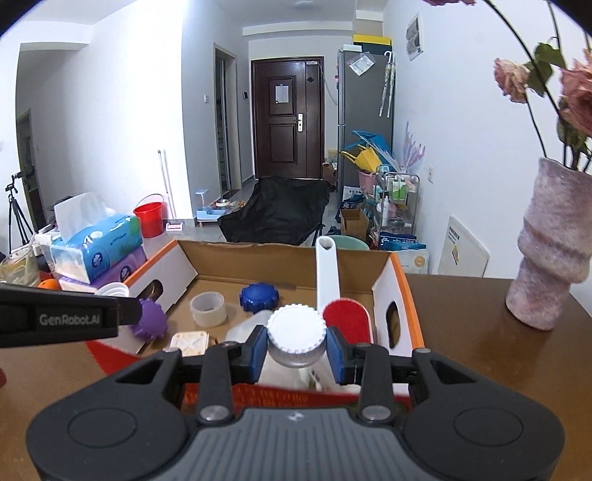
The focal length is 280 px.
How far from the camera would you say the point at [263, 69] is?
The z-distance from the camera to the point at [263, 69] is 3.62 m.
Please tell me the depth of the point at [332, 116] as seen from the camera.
The distance between the lens and the point at [332, 116] is 3.90 m.
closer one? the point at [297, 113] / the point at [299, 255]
Out of the point at [297, 113] and the point at [299, 255], closest to the camera is the point at [299, 255].
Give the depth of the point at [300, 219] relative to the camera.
The point at [300, 219] appears at a camera distance of 1.55 m.
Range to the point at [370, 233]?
The distance between the camera and the point at [370, 233] comes out to 2.03 m.
